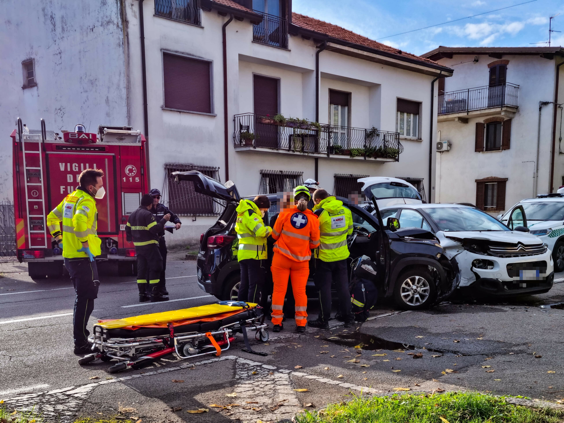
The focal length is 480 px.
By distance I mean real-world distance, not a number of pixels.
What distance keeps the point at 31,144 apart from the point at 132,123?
18.2 ft

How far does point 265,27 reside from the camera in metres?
18.8

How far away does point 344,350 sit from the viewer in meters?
5.17

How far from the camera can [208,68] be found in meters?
16.9

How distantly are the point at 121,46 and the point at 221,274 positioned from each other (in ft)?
35.9

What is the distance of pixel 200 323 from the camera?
194 inches

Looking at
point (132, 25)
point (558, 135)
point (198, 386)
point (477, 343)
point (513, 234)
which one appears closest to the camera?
point (198, 386)

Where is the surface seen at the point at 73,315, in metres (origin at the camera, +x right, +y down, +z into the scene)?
(-2.83, 1.41, 6.54)

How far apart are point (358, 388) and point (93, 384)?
228 centimetres

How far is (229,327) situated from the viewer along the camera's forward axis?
5195 millimetres

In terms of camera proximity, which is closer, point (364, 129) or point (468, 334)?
point (468, 334)

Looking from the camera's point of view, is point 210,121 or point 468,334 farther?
point 210,121

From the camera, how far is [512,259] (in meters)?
7.10

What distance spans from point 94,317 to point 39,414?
3.34 meters

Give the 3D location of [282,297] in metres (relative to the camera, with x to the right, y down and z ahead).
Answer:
(0.00, 1.05, 5.89)

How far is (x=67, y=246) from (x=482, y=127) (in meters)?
27.2

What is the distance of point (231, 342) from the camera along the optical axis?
17.8ft

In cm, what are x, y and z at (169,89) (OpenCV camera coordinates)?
(-373, -406, 1606)

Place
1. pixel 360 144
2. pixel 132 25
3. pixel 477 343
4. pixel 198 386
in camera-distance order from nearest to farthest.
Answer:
pixel 198 386 → pixel 477 343 → pixel 132 25 → pixel 360 144

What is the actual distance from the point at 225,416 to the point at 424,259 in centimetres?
435

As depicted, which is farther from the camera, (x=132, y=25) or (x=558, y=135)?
(x=558, y=135)

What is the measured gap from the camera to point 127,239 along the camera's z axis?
882cm

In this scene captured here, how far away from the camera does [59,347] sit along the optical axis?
5.40 meters
